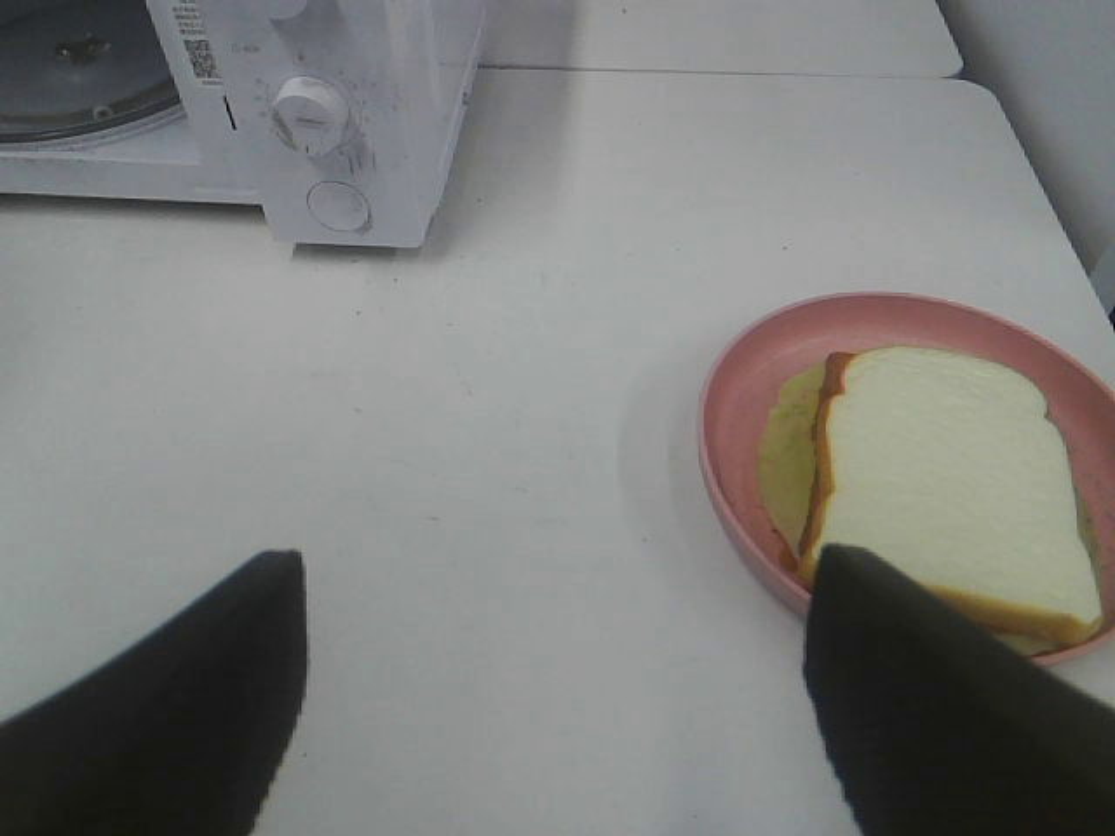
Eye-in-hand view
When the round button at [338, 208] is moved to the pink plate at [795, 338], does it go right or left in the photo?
Right.
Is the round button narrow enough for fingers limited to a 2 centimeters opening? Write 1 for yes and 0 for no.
0
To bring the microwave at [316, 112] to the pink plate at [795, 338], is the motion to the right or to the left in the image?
Right.
